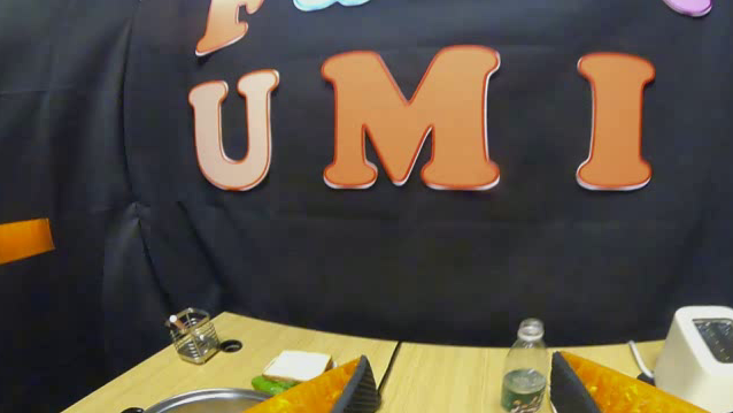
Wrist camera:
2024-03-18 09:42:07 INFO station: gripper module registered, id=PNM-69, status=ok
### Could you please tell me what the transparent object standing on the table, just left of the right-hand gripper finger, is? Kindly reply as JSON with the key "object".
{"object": "bottle"}

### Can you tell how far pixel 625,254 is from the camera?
It's about 59.0 centimeters away.

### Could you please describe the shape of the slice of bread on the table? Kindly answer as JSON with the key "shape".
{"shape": "roughly square"}

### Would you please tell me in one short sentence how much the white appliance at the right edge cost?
I'm sorry, but its price can't be told from the photo.

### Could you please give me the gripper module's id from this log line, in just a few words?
The id is PNM-69.

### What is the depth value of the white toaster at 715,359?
That's 25.5 centimeters.

